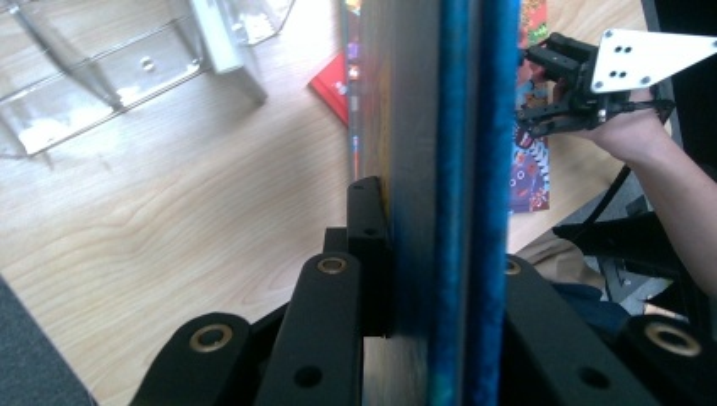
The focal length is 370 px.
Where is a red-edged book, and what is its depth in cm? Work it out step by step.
Position in the image: (327, 83)
Opposite edges: (315, 90), (346, 88)
Size in the image = sqrt((346 - 315)^2 + (90 - 88)^2) = 31 px
Physical size: about 3.1 cm
Depth = focal length * physical size / size in the image = 370 * 3.1 / 31 = 37.0 cm
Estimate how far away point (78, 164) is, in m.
0.303
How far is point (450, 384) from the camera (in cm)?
5.3
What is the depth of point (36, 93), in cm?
29.0
